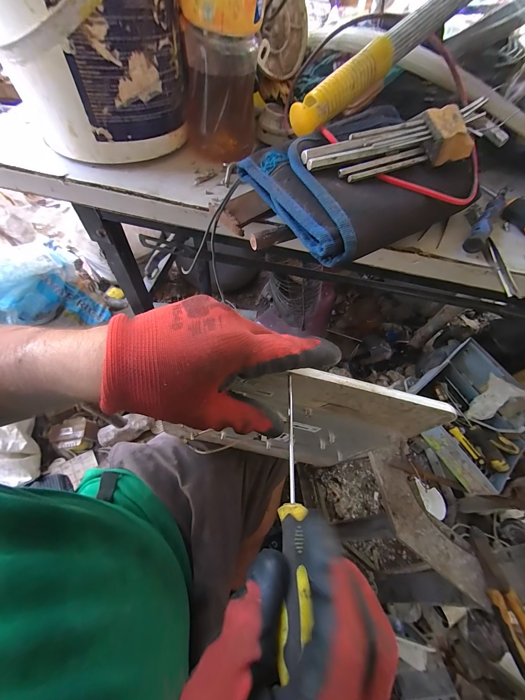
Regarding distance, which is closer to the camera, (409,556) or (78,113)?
(78,113)

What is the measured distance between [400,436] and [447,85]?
40.6cm

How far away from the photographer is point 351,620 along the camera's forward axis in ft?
0.40

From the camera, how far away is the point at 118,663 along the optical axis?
205 mm

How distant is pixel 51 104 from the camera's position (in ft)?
0.84

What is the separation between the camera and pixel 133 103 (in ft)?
0.88

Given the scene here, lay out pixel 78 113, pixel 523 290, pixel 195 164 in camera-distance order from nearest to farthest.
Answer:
pixel 78 113
pixel 523 290
pixel 195 164

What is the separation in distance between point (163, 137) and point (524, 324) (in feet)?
3.85

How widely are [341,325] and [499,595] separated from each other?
35.43 inches

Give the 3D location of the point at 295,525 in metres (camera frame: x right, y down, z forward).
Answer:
(0.021, 0.111, 0.167)

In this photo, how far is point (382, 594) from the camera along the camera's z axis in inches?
24.96

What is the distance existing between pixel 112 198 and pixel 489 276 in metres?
0.43

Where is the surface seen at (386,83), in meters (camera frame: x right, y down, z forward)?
(0.146, -0.314, 0.312)

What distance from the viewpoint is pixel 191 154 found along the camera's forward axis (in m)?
0.34

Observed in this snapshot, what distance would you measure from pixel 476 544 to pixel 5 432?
3.469 ft

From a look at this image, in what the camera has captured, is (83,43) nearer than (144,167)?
Yes

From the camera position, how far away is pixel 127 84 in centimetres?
25.4

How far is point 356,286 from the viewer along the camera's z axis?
1232mm

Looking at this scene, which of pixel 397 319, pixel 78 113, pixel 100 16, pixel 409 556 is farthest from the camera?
pixel 397 319

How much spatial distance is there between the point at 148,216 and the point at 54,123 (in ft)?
0.39

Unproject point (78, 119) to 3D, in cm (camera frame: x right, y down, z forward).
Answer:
(-18.3, -22.9, 26.5)

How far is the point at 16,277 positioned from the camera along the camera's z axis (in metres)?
0.62

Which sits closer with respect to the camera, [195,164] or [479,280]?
[479,280]
